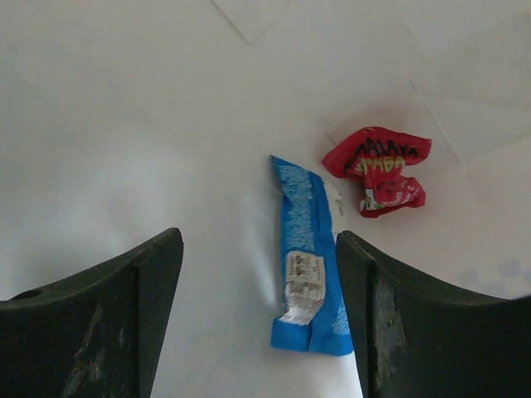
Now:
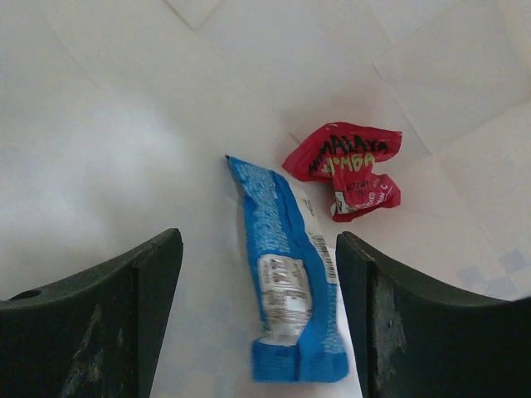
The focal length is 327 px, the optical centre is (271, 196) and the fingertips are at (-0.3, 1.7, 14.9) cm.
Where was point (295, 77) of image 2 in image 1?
[336, 87]
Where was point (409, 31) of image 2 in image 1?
[441, 50]
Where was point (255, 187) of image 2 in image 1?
[293, 189]
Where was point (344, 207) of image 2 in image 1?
[373, 204]
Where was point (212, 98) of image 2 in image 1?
[263, 103]
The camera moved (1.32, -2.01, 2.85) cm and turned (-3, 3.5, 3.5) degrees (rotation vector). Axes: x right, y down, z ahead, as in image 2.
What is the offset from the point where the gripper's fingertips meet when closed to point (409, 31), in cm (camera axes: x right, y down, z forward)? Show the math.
Same point in image 1: (441, 50)
Lens distortion: small
With the camera's turn undone = (441, 50) rotated by (3, -3.5, -3.5) degrees = (411, 24)
Disparity in y = 24 - 31 = -7 px, too small to triangulate
Depth by eye ≈ 20.2 cm
Right of the camera ≈ 8.6 cm
Down from the camera ≈ -10.4 cm
From the fingertips = (right, down, depth) - fingertips = (8.6, -10.4, 20.2) - (-0.3, 1.7, 14.9) = (8.9, -12.1, 5.3) cm
If I closed now, would that point be between the fingertips? no
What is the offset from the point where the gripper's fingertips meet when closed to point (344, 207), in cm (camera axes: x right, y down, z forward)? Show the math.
Same point in image 1: (373, 204)
Lens distortion: small
With the camera's turn undone = (373, 204) rotated by (3, -3.5, -3.5) degrees = (351, 181)
Disparity in y = 181 - 207 = -26 px
Pixels from centre = 181 - 196 = -15 px
Depth = (focal length × move down - pixels from centre × move ahead) / disparity = (327 × (-2.01) - (-15) × 2.85) / (-26) = (-657.27 - (-42.75)) / (-26) = -614.52 / (-26) = 23.6 cm
Right of the camera = (x - centre x) × depth / focal length = (344 - 271) × 23.6 / 327 = 5.3 cm
Down from the camera = (y - centre y) × depth / focal length = (207 - 196) × 23.6 / 327 = 0.8 cm
From the fingertips = (right, down, depth) - fingertips = (5.3, 0.8, 23.6) - (-0.3, 1.7, 14.9) = (5.6, -0.9, 8.7) cm
If I closed now, would that point be between the fingertips? no
